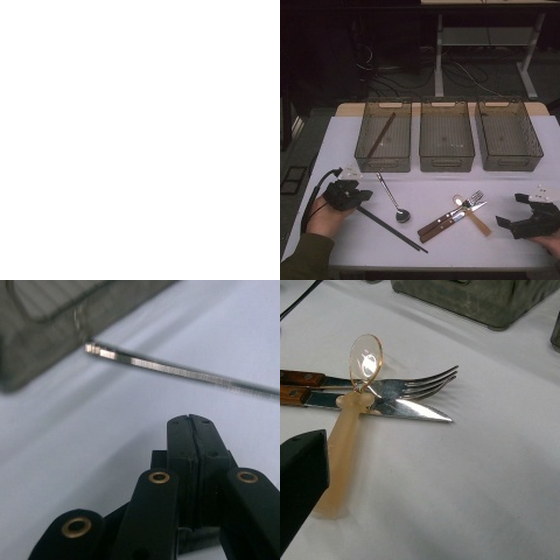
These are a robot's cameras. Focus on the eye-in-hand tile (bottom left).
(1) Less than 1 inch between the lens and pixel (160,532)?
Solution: No.
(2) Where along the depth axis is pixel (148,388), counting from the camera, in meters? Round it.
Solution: Depth: 0.15 meters.
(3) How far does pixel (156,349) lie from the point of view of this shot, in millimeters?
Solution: Close to 157 millimeters.
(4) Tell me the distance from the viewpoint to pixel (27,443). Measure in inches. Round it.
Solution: Estimated at 6 inches.
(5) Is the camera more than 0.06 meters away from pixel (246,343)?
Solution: Yes.
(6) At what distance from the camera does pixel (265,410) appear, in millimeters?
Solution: I'd estimate 138 millimeters.
